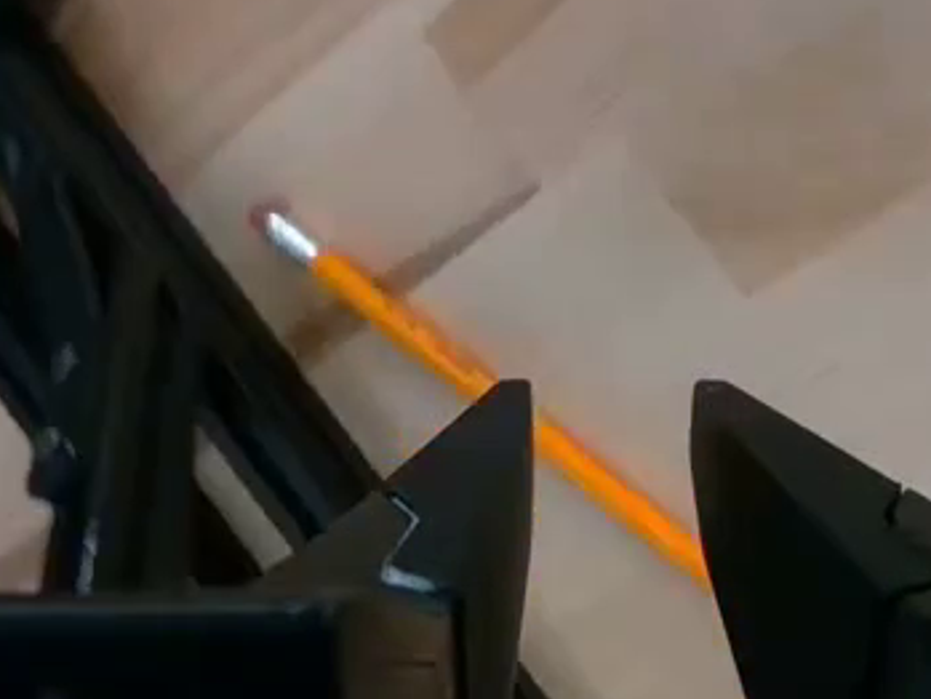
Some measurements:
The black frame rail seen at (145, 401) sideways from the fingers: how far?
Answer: Left by 10 cm
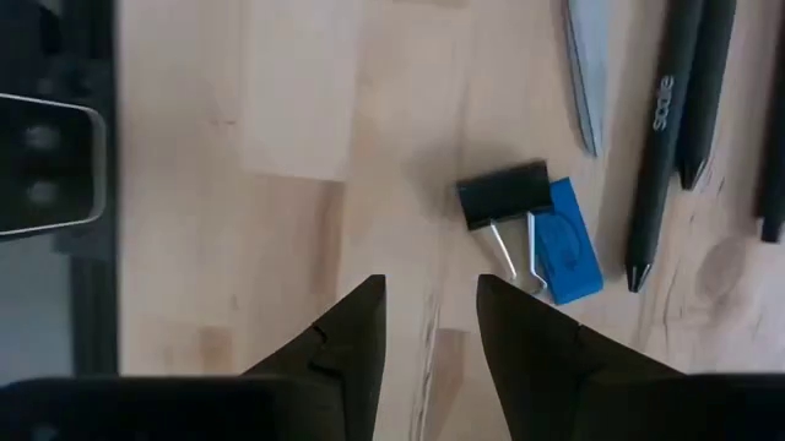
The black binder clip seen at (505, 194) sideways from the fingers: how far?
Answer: Right by 3 cm
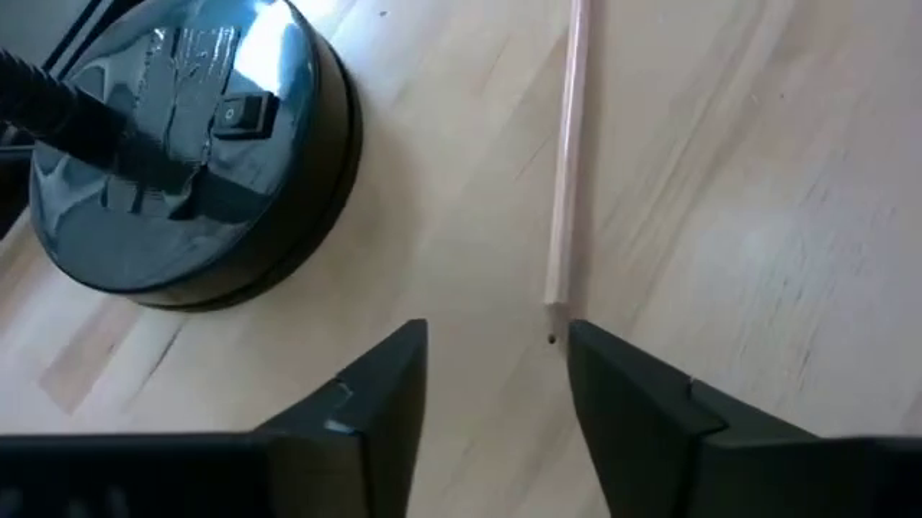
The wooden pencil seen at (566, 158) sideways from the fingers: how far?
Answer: Right by 2 cm
